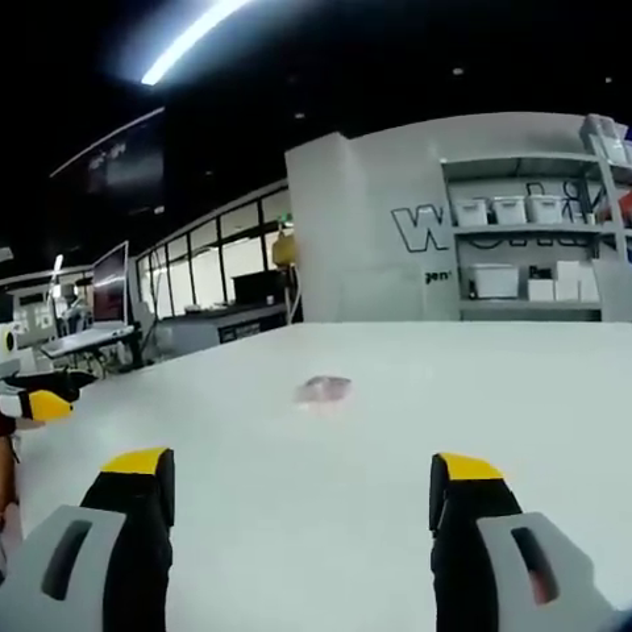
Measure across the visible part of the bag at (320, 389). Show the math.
Real size ≈ 8.9 cm
Edge pixels: (296, 389), (349, 389)
Apparent size = 349 - 296 = 53 px
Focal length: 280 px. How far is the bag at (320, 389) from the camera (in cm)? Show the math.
Depth = focal length * real size / apparent size = 280 * 8.9 / 53 = 47.0 cm
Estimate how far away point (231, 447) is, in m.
0.32
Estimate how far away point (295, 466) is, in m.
0.27
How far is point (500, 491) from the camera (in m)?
0.06
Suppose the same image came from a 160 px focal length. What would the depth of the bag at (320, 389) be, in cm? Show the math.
Depth = focal length * real size / apparent size = 160 * 8.9 / 53 = 26.9 cm
